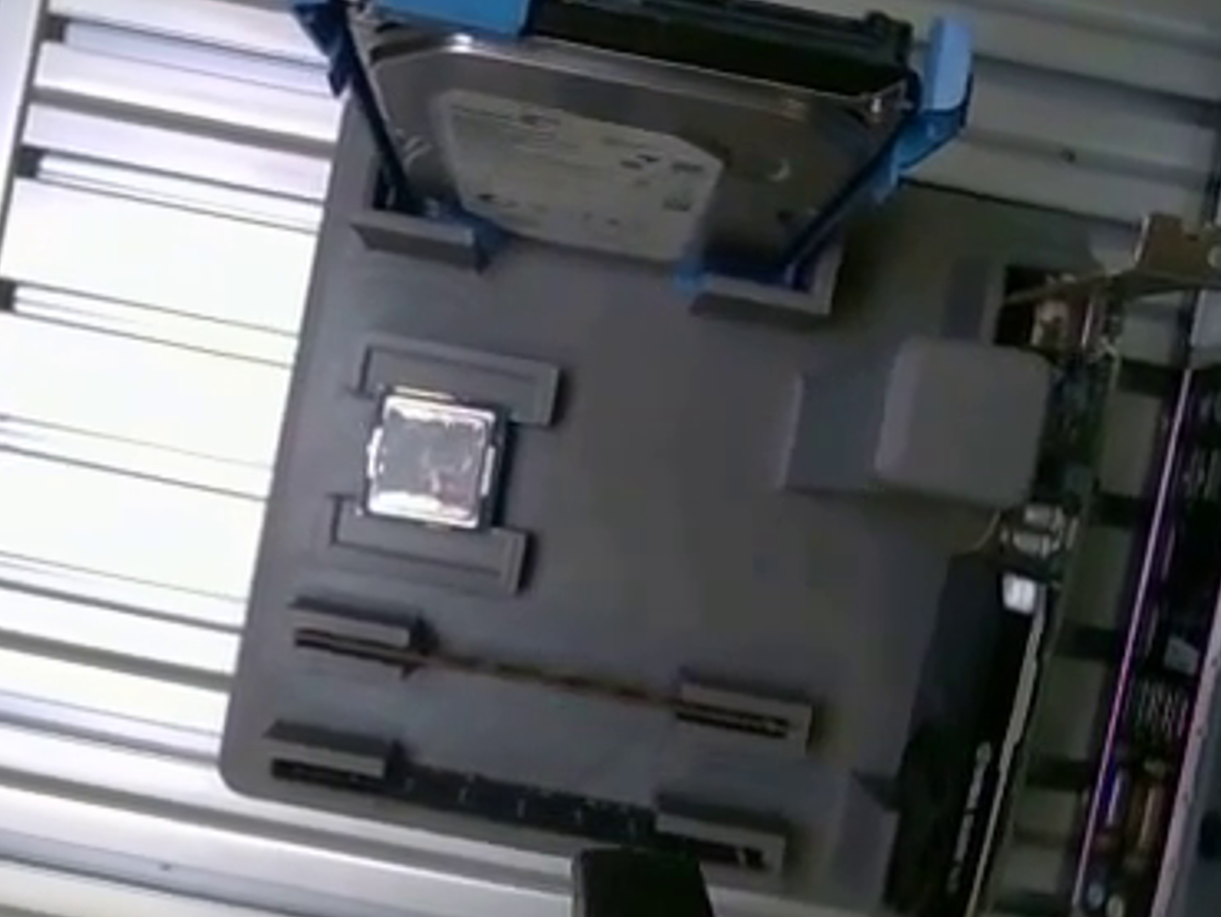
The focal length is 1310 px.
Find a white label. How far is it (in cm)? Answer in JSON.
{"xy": [552, 176], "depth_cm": 29.6}
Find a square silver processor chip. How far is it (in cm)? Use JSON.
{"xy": [433, 450], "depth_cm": 36.0}
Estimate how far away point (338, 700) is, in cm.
37.1
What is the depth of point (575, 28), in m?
0.224
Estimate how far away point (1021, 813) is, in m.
0.380
